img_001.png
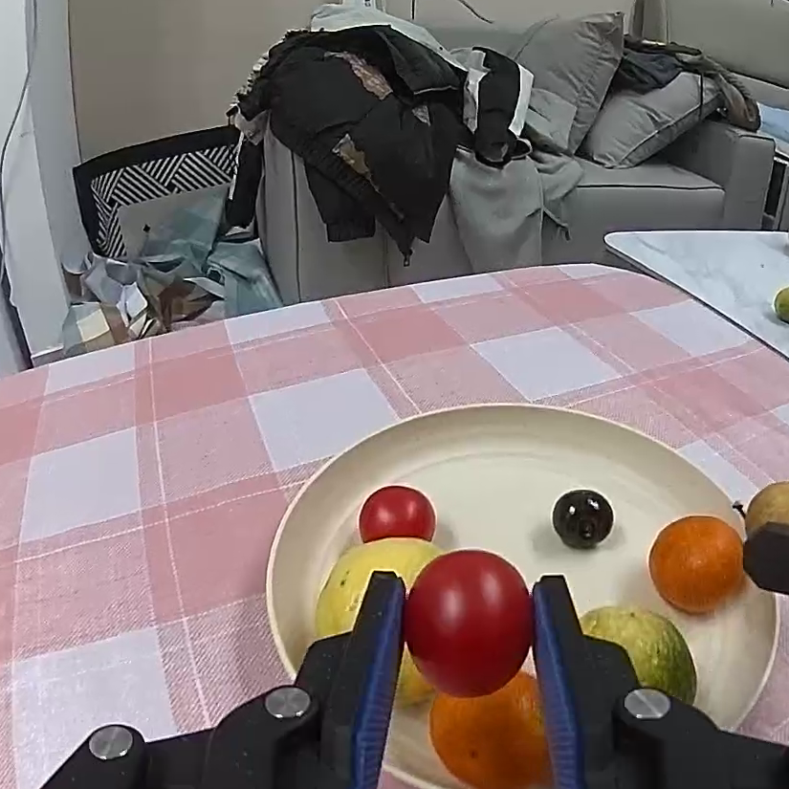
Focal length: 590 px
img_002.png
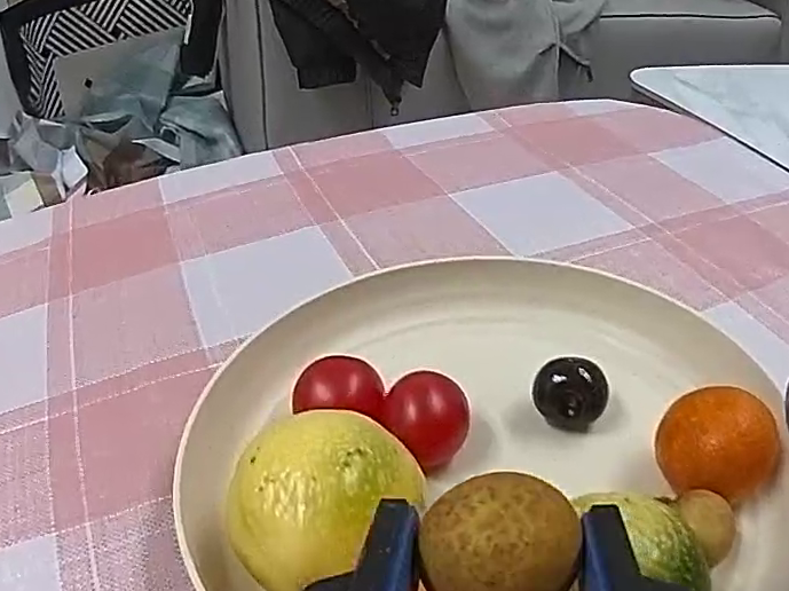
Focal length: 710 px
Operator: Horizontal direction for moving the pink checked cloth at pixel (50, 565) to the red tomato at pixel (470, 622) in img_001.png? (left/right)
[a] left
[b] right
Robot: b
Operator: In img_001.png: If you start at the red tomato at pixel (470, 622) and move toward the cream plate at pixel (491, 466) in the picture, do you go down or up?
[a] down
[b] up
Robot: b
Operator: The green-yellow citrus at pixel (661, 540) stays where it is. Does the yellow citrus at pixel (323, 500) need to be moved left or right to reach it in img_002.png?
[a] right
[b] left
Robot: a
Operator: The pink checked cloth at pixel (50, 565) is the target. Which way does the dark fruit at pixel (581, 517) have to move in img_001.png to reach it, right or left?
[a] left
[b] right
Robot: a
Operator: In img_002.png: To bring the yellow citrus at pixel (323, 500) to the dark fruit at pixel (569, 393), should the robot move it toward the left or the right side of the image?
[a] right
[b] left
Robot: a
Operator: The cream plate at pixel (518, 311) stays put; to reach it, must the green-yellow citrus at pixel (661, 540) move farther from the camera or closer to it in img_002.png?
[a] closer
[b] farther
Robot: b
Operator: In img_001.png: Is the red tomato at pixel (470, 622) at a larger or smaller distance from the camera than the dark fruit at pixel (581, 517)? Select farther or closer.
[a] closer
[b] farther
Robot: a
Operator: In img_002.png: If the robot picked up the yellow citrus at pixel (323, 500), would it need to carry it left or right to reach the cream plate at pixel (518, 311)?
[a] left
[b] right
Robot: b
